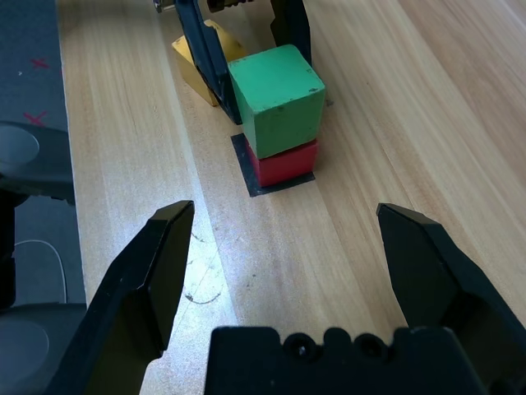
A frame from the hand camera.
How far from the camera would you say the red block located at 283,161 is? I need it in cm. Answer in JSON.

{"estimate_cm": 21.5}

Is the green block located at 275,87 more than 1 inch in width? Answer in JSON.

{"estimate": true}

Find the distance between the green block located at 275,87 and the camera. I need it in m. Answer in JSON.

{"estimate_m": 0.173}

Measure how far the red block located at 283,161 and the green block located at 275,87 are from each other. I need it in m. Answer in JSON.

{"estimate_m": 0.056}

